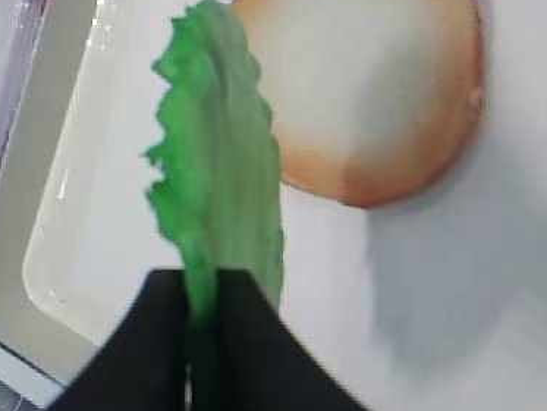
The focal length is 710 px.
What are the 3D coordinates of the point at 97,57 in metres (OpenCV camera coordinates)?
(-0.077, -0.065, 0.305)

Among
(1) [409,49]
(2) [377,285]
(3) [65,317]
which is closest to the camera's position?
(1) [409,49]

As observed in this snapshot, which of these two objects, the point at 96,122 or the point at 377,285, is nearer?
the point at 377,285

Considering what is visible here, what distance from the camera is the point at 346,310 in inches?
11.01

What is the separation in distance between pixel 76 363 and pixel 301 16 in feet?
0.591

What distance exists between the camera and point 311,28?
25.3 cm

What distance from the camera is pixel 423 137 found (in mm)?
245

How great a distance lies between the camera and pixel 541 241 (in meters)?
0.254

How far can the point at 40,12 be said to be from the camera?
0.298 metres

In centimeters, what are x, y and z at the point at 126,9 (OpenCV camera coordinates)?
(-6.2, -8.4, 29.7)

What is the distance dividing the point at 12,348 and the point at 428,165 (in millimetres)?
197

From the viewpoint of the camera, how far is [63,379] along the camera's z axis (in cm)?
31.1

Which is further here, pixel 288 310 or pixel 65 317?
pixel 65 317

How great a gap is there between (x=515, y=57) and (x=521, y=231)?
0.059m

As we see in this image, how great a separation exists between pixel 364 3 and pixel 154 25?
0.307 feet

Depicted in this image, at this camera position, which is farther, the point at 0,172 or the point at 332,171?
the point at 0,172

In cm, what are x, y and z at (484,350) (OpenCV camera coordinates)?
(7.3, 5.0, 26.5)

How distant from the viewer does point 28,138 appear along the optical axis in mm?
304

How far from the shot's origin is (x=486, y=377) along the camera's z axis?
266mm

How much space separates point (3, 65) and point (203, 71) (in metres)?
0.231

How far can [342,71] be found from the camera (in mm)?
251

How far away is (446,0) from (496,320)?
111 mm

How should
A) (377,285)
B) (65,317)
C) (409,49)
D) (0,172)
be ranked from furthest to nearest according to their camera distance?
1. (65,317)
2. (0,172)
3. (377,285)
4. (409,49)
